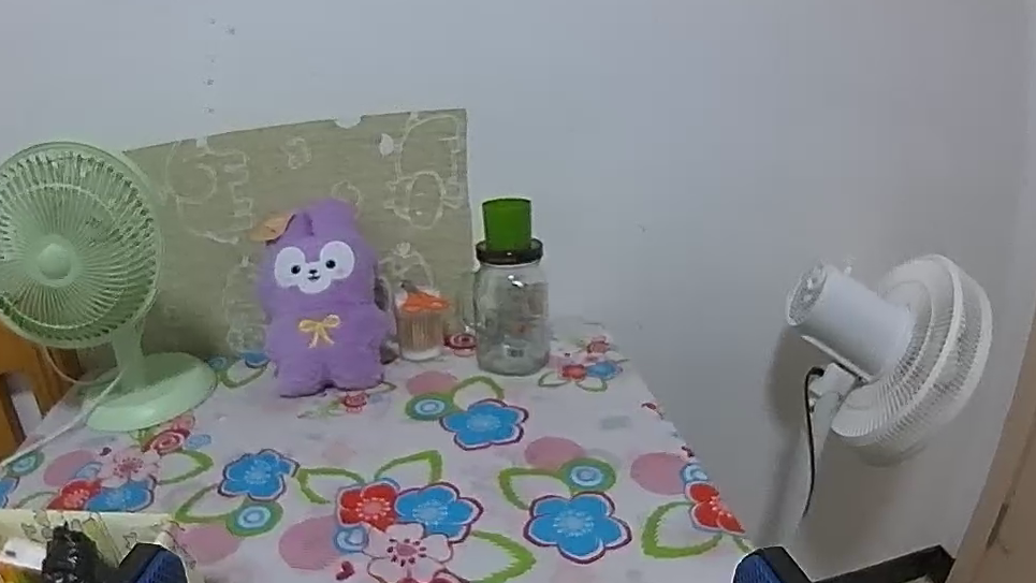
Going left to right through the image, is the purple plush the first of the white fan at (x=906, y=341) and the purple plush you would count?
yes
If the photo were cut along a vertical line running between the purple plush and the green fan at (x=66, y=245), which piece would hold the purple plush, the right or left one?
right
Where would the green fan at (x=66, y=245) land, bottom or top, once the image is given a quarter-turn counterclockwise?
bottom
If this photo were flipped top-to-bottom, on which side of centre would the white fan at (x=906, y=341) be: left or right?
right
